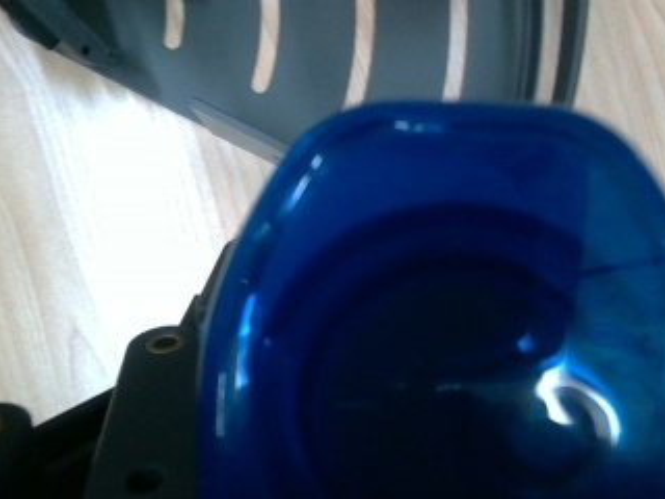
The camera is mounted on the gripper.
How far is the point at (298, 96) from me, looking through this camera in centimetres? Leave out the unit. 18.8
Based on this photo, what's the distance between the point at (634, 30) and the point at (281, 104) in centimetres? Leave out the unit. 15.4
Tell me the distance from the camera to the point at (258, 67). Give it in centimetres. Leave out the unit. 18.7
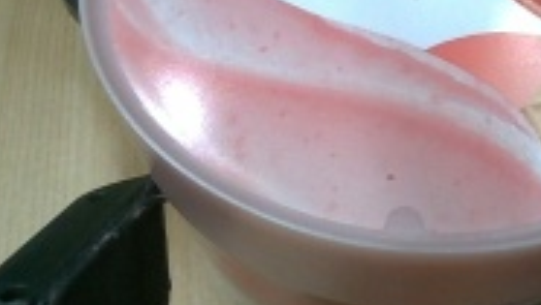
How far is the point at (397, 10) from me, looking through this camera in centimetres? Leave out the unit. 7.4
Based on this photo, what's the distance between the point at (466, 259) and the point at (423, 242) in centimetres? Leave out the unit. 0.5
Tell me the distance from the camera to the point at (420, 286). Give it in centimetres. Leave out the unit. 6.6
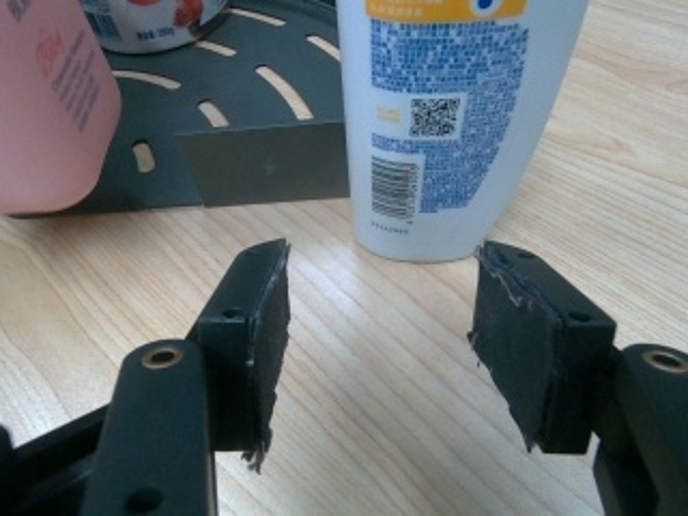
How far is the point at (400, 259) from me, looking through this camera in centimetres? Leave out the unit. 17.9
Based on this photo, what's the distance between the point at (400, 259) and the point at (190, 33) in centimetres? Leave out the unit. 20.0
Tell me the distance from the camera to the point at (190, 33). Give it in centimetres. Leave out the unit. 27.5
